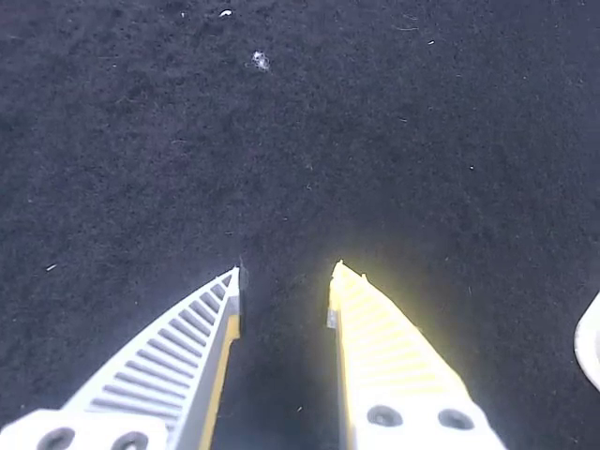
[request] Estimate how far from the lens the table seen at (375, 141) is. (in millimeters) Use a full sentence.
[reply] From the viewpoint of this photo, the table seen at (375, 141) is 201 millimeters away.
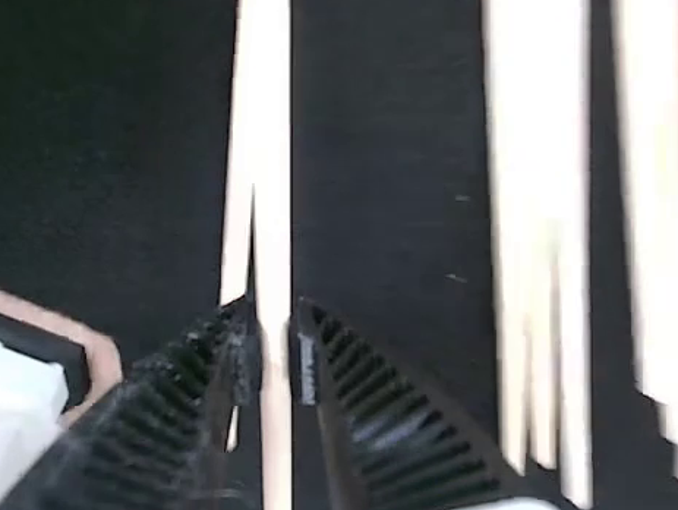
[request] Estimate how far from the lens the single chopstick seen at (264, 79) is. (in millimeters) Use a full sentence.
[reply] From the viewpoint of this photo, the single chopstick seen at (264, 79) is 144 millimeters away.
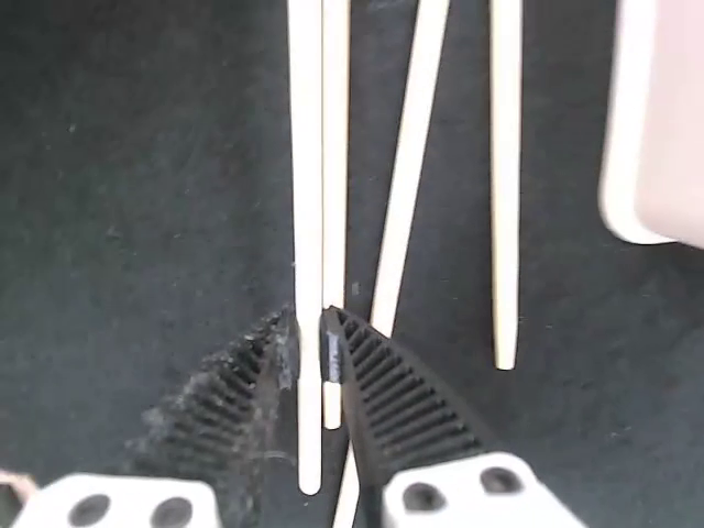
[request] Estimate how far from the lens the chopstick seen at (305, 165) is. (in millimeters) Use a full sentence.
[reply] From the viewpoint of this photo, the chopstick seen at (305, 165) is 120 millimeters away.
